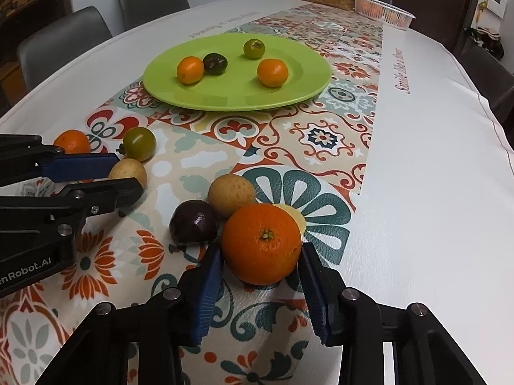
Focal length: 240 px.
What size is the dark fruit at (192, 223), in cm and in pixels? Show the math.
Physical span ≈ 2.4 cm
Opposite edges: (190, 200), (195, 242)
Span in the image = √((195 - 190)² + (242 - 200)²) = 42 px
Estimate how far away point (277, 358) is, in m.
0.098
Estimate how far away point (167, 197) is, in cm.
15.5
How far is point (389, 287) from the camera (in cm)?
12.2
